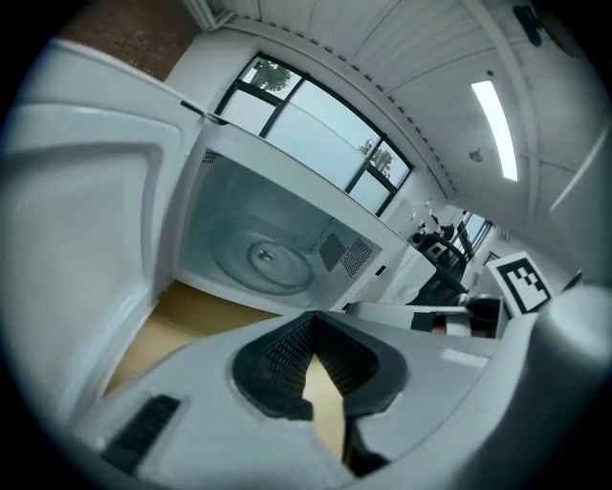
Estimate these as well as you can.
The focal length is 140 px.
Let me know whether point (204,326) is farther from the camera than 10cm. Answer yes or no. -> Yes
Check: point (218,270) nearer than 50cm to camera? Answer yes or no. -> Yes
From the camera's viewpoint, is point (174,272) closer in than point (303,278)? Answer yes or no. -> Yes
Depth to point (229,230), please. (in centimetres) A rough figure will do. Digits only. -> 35
